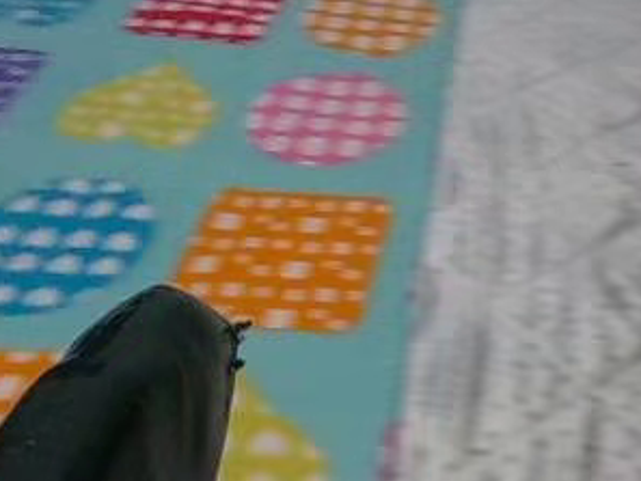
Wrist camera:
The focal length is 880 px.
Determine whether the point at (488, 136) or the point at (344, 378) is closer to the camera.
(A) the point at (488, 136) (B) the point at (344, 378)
B
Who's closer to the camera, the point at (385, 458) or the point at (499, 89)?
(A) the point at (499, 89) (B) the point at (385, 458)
B
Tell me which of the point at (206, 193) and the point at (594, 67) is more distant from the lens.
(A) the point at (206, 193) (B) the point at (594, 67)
B
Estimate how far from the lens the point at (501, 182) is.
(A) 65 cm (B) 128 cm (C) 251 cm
A
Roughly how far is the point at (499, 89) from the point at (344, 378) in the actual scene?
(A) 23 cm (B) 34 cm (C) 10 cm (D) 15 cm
B
